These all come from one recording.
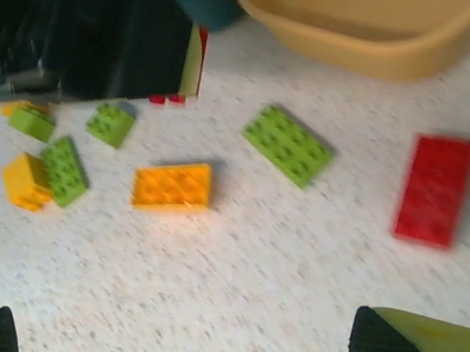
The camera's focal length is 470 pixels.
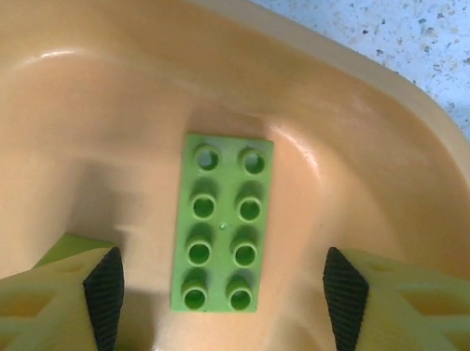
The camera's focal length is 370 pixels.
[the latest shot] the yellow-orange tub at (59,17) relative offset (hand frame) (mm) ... 49 left, 55 up, 44 forward
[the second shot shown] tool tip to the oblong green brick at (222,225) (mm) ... 41
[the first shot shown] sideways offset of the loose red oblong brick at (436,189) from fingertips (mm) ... 145 right
